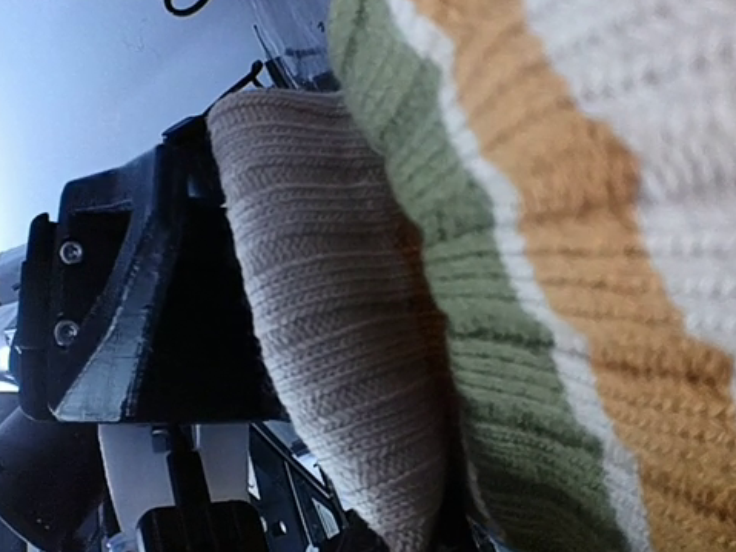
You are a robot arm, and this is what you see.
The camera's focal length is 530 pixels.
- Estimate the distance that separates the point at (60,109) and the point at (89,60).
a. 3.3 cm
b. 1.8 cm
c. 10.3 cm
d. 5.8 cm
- c. 10.3 cm
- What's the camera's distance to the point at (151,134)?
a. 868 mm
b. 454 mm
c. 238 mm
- a. 868 mm
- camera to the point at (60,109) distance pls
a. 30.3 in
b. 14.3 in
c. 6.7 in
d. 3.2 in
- a. 30.3 in
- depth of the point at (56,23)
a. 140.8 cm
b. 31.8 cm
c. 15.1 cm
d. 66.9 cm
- d. 66.9 cm
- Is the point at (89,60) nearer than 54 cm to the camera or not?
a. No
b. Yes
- a. No
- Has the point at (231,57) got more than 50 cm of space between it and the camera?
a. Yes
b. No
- a. Yes
